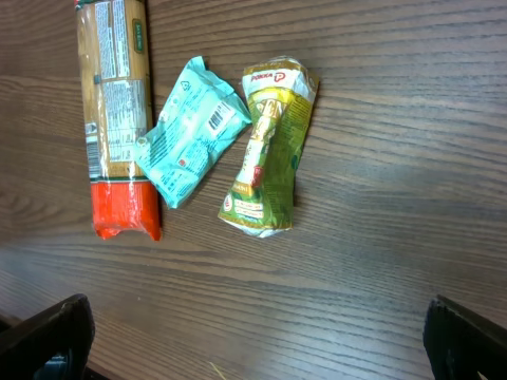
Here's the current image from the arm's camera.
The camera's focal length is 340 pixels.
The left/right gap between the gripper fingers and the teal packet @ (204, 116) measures 5 centimetres left.
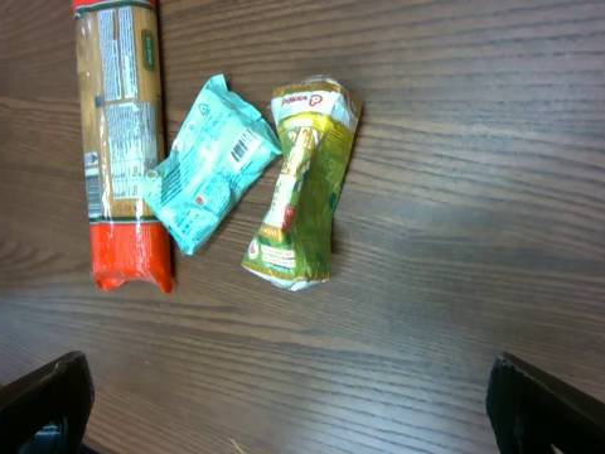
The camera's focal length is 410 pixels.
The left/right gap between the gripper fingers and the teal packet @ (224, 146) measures 5 centimetres left.
